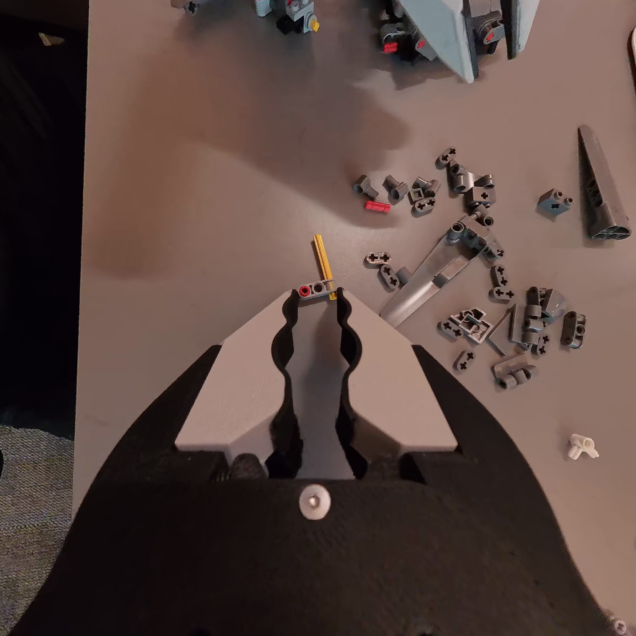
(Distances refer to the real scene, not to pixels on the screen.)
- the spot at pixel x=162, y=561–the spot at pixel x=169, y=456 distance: 2 cm
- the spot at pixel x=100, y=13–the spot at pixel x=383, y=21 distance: 18 cm
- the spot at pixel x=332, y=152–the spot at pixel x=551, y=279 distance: 17 cm
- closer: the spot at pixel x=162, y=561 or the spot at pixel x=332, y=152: the spot at pixel x=162, y=561
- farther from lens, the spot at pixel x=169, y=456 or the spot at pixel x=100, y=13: the spot at pixel x=100, y=13
